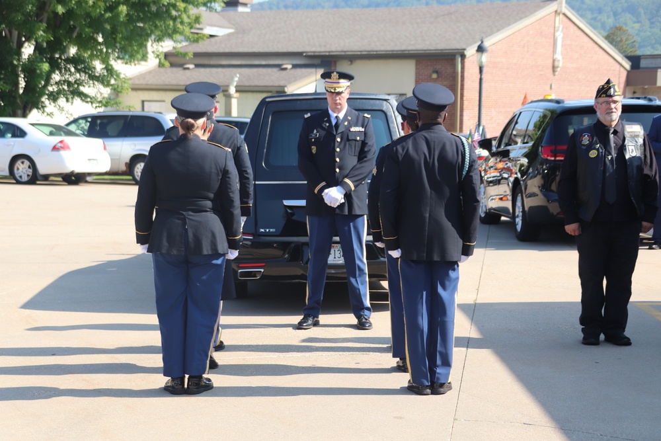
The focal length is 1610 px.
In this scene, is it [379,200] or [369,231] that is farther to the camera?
[369,231]

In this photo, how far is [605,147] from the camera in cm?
1160

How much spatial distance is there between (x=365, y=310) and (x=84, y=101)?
37.7m

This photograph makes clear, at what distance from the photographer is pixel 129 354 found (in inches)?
443

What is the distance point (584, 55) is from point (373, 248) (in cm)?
6491

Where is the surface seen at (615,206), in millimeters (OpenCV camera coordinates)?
(2038, -99, 11546)

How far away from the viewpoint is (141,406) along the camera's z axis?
9150 mm

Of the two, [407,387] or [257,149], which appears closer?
[407,387]

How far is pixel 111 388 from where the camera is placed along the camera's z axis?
386 inches

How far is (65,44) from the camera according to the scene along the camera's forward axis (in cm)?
4732

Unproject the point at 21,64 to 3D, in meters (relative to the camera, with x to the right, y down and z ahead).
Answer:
(-8.88, -4.48, 46.33)

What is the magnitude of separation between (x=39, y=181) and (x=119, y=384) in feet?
103

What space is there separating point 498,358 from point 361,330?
1.86 metres

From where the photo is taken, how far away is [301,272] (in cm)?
1333

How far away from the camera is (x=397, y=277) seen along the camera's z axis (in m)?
10.6

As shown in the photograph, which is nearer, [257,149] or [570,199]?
[570,199]

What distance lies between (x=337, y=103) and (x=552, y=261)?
6859 millimetres

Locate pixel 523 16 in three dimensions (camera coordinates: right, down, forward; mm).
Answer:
(8375, -8849, 70059)

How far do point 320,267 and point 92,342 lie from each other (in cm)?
189

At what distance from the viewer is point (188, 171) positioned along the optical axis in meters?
9.41

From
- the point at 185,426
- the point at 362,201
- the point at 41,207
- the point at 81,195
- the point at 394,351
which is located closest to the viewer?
the point at 185,426

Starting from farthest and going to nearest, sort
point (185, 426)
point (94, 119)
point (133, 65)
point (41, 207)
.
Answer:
point (133, 65) → point (94, 119) → point (41, 207) → point (185, 426)

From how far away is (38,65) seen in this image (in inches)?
1798
